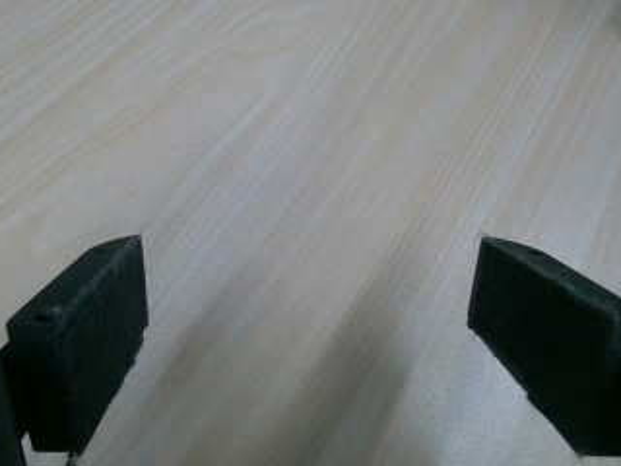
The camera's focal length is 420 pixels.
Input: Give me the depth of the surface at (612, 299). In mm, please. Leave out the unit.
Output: 71
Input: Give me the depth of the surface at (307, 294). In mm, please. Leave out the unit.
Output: 127
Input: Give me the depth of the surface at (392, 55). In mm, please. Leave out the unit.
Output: 173
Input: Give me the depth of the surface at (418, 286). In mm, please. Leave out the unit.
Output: 132
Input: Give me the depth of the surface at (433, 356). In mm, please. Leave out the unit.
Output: 124
